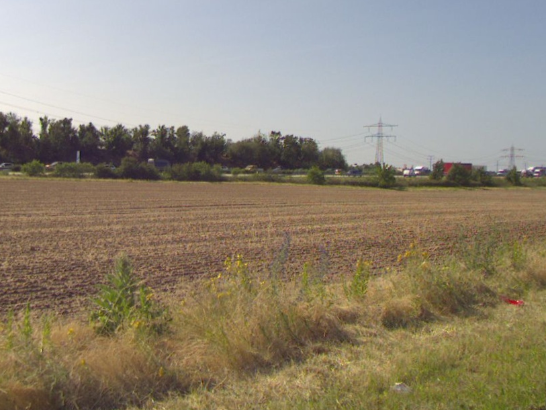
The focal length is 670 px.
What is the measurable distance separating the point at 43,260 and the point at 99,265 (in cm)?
113

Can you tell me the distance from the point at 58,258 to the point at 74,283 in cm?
237

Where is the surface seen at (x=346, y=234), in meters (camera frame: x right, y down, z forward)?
(2.02, 0.83, 20.38)

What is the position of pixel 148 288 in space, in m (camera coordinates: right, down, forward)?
(-1.94, 1.26, 10.35)

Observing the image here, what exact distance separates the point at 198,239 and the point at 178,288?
726 cm

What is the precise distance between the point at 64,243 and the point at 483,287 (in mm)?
9511

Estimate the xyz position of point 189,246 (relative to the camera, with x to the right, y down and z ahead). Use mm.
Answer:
(-2011, 963, 16063)

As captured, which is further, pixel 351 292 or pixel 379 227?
pixel 379 227

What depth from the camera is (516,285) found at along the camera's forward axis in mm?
10556

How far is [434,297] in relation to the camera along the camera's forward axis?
29.5 feet

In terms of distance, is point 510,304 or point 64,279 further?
point 64,279

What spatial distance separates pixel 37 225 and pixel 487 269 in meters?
13.7

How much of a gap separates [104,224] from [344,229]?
7.73 metres

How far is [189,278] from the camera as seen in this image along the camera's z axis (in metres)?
11.5

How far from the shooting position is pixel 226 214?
28584mm

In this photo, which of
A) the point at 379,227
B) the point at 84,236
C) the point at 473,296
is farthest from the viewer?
the point at 379,227

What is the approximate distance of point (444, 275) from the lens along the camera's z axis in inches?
346

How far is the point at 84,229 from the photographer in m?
19.3

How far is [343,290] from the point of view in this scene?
8.76 m

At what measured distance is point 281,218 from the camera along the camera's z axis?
26.4m

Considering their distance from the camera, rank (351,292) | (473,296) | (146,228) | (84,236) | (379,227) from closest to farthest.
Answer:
(351,292) < (473,296) < (84,236) < (146,228) < (379,227)

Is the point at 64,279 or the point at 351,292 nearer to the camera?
the point at 351,292

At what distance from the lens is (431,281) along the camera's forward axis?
886 cm
